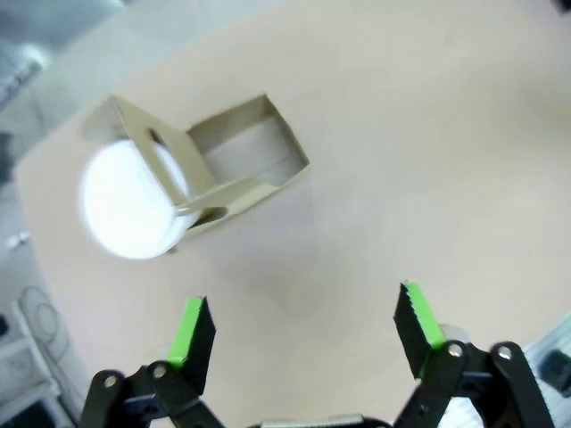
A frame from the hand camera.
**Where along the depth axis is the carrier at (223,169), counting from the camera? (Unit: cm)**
39.1 cm

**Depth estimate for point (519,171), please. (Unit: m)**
0.362 m

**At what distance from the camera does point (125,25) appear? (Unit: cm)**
129.9 cm

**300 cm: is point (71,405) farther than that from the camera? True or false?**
False

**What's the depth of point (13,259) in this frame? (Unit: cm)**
131.9 cm

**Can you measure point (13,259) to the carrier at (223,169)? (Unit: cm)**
171.6 cm

